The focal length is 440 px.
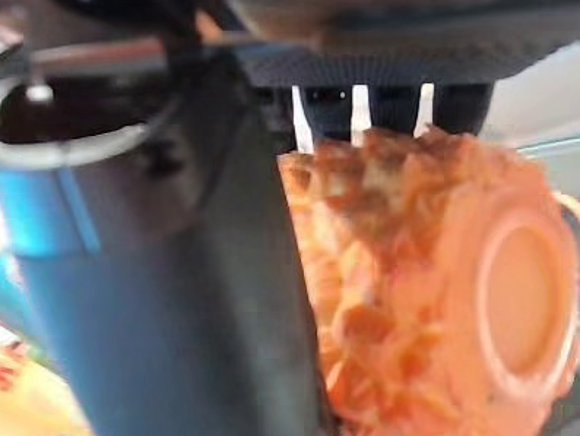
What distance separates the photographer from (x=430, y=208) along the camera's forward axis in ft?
0.288

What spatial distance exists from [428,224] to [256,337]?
42 millimetres

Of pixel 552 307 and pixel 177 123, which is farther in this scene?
pixel 552 307

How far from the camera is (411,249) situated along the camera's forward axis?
0.085m

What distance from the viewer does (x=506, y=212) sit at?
91mm

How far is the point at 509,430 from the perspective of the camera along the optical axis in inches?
3.62

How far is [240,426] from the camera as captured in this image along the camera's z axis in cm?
6.9

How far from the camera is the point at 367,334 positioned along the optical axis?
86mm

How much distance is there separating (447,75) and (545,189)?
0.046 metres

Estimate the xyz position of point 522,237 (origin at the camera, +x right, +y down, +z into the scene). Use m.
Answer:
(0.052, 0.004, 0.092)

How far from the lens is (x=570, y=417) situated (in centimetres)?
15.5

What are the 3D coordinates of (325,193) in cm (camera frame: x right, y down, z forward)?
(0.8, -0.6, 10.1)

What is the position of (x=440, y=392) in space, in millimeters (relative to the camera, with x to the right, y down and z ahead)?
(30, 34, 84)

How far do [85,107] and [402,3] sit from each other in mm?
38

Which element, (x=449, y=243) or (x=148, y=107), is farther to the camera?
(x=449, y=243)

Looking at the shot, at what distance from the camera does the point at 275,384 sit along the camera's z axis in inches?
2.74

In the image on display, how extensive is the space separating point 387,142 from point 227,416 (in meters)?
0.068

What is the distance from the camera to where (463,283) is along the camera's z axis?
0.084m

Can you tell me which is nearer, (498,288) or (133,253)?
(133,253)

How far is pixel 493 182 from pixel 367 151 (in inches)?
1.17

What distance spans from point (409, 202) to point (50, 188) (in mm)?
64
